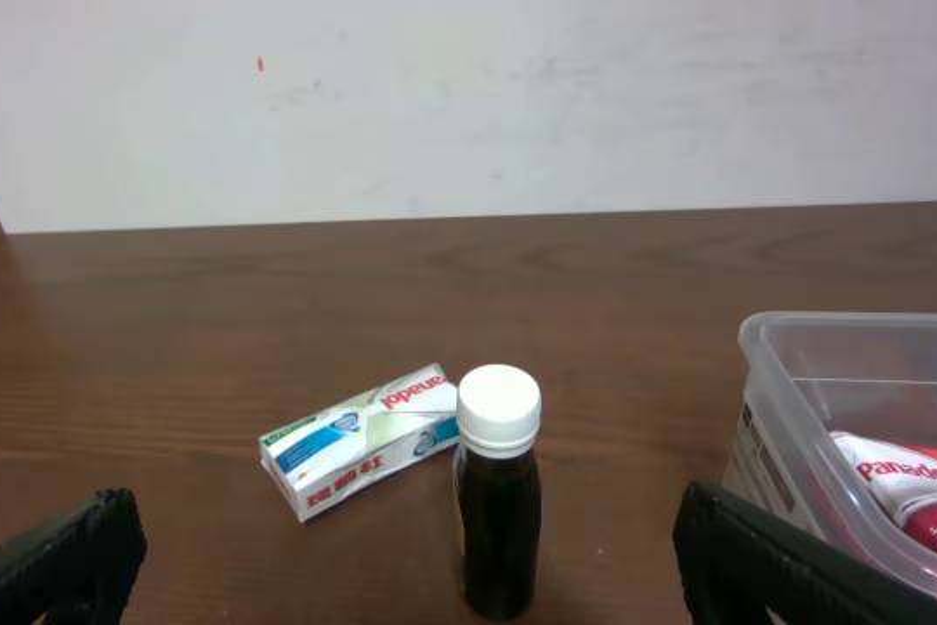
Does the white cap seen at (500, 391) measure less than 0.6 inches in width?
No.
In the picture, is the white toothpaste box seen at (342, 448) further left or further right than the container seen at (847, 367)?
Left.
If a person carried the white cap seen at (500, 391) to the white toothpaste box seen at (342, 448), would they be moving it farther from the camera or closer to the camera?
Farther.
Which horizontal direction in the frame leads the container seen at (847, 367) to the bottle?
Left.
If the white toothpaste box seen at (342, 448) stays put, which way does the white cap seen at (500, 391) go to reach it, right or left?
Left.
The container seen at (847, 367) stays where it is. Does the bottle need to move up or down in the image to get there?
Up.
